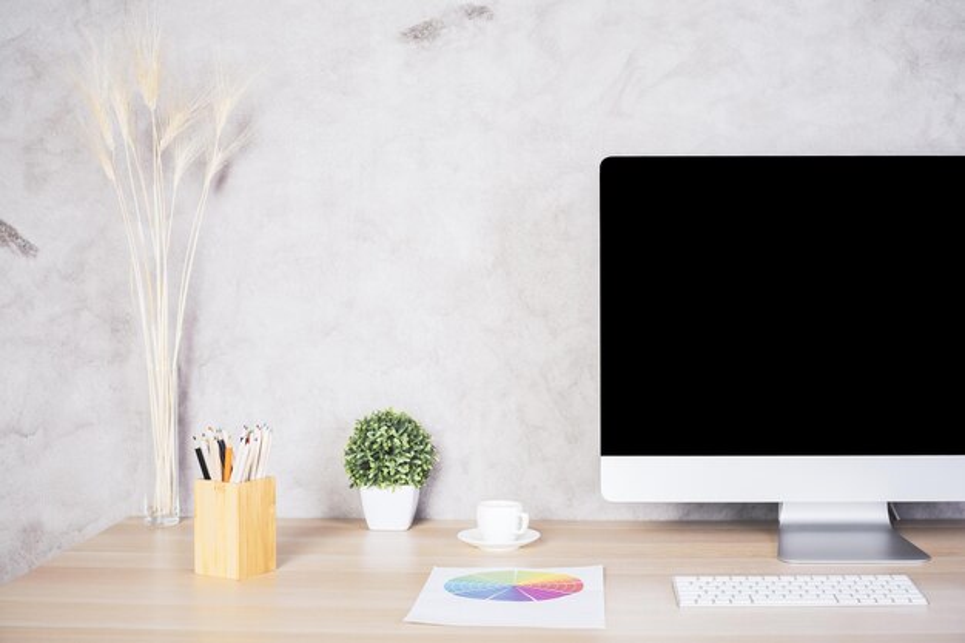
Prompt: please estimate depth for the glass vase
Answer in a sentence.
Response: From the lens, the glass vase is about 1.79m away.

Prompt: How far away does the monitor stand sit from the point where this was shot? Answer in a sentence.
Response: The monitor stand sits 1.65m from the camera.

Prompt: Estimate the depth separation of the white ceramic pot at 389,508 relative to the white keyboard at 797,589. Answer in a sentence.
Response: The white ceramic pot at 389,508 is farther from the camera than the white keyboard at 797,589 by 0.28m.

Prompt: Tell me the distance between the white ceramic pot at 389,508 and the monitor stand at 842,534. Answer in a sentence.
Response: The estimated distance from the monitor stand at 842,534 to the white ceramic pot at 389,508 is 0.57m.

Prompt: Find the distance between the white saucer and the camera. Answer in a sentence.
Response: Relative to the camera, the white saucer sits at a depth of 1.65m.

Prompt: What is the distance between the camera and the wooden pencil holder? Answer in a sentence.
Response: The wooden pencil holder is at a depth of 1.56m.

